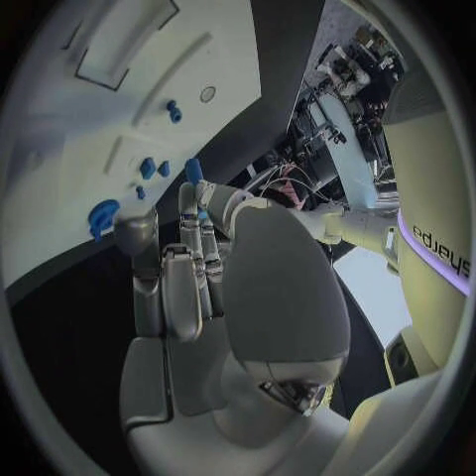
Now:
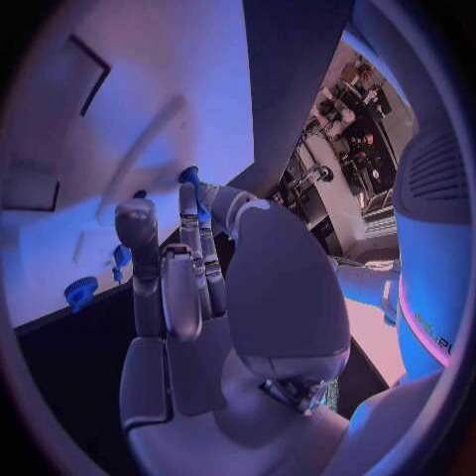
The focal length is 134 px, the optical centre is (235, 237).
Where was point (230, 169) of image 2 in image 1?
[241, 100]
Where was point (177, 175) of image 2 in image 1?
[200, 91]
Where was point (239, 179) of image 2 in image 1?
[248, 112]
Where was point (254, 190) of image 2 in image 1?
[261, 132]
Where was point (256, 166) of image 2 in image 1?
[263, 101]
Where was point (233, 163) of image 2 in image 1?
[244, 94]
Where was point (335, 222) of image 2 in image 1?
[346, 186]
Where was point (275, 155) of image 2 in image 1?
[281, 95]
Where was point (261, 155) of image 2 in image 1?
[268, 92]
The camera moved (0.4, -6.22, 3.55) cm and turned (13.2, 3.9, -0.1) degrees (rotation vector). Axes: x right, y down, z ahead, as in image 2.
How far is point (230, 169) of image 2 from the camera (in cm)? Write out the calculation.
In image 1: (241, 100)
Lens distortion: too large to triangulate
Depth by eye: about 18.9 cm
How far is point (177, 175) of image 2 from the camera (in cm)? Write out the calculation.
In image 1: (200, 91)
Lens distortion: too large to triangulate
Depth by eye: about 11.8 cm
